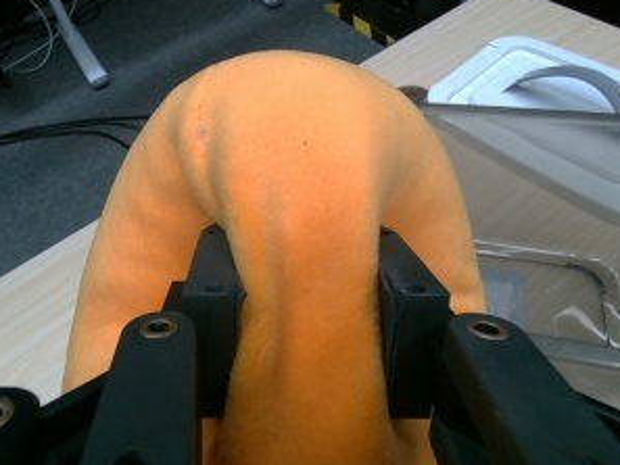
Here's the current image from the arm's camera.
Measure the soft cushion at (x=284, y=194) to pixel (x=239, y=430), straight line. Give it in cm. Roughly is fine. 4 cm.
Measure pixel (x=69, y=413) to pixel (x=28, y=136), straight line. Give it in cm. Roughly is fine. 170 cm.
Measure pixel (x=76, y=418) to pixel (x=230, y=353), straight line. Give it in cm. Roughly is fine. 3 cm.
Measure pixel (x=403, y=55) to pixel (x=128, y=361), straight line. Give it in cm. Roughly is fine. 56 cm.
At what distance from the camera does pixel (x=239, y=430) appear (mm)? 79 mm.
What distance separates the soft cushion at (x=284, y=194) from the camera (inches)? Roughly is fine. 3 in.
